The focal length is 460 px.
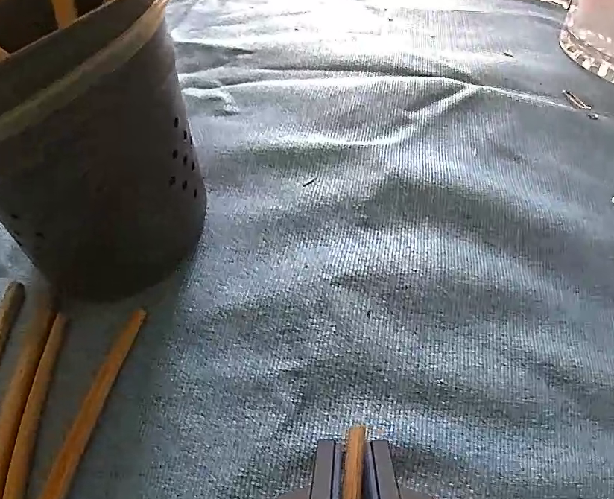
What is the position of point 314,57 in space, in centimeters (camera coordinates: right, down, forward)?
(0.2, -11.4, 25.3)

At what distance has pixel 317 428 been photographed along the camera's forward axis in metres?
0.13

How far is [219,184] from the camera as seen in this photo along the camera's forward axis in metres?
0.19

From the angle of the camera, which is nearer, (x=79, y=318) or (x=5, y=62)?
(x=5, y=62)

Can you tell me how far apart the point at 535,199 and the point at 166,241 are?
0.15 m

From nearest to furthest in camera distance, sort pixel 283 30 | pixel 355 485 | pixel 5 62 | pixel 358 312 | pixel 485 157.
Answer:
1. pixel 5 62
2. pixel 355 485
3. pixel 358 312
4. pixel 485 157
5. pixel 283 30

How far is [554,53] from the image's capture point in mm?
273

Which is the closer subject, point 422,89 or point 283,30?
point 422,89

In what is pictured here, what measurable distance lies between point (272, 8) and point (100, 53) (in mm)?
253

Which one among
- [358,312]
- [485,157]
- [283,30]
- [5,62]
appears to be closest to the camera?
[5,62]

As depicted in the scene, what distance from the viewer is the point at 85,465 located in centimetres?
12.2

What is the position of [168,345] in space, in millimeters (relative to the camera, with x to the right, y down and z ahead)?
(-47, 31, 147)

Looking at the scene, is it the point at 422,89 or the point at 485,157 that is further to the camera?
the point at 422,89

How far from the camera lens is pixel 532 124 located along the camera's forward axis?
0.21 m

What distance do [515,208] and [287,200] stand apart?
0.09 metres

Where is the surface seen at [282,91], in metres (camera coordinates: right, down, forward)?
(-0.014, -0.084, 0.231)

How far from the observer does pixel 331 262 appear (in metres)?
0.16

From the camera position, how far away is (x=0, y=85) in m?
0.08

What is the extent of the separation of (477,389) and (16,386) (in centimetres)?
15.9

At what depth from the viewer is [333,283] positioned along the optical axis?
15.7cm

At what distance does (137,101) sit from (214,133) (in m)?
0.10

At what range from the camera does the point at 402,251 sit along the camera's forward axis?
0.539 ft

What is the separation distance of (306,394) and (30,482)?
0.10 meters
